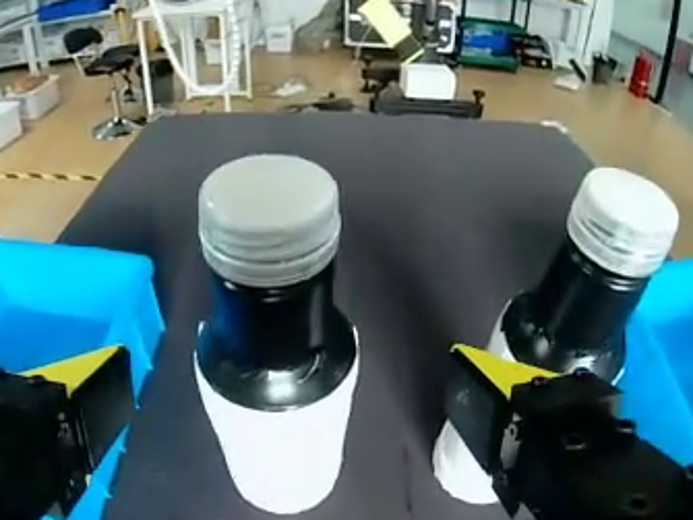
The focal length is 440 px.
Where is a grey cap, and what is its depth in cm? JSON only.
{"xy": [272, 218], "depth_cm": 10.8}
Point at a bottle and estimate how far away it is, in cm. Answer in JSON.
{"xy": [276, 347], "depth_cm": 12.7}
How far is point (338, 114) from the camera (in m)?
0.659
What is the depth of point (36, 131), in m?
2.457
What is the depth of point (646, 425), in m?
0.195
